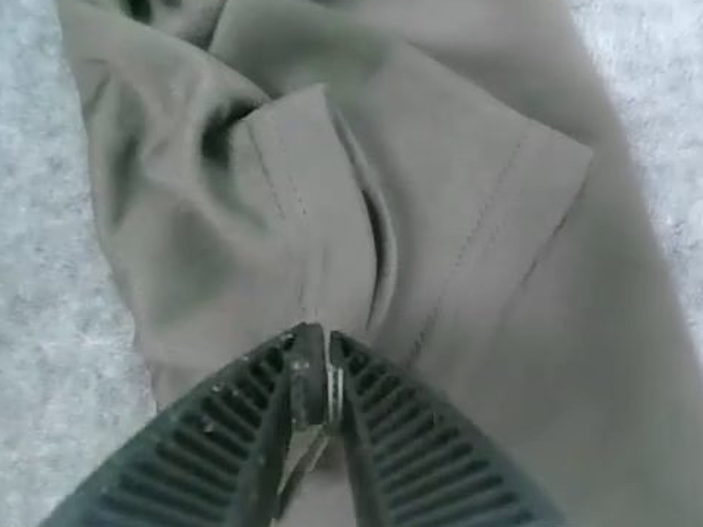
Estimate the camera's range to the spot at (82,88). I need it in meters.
The spot at (82,88) sits about 0.145 meters away.
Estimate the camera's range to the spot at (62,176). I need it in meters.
The spot at (62,176) sits about 0.160 meters away.
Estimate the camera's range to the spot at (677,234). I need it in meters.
The spot at (677,234) sits about 0.182 meters away.
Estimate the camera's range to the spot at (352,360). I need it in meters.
The spot at (352,360) sits about 0.122 meters away.
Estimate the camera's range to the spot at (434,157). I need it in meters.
The spot at (434,157) sits about 0.157 meters away.
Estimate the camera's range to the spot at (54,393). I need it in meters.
The spot at (54,393) sits about 0.170 meters away.
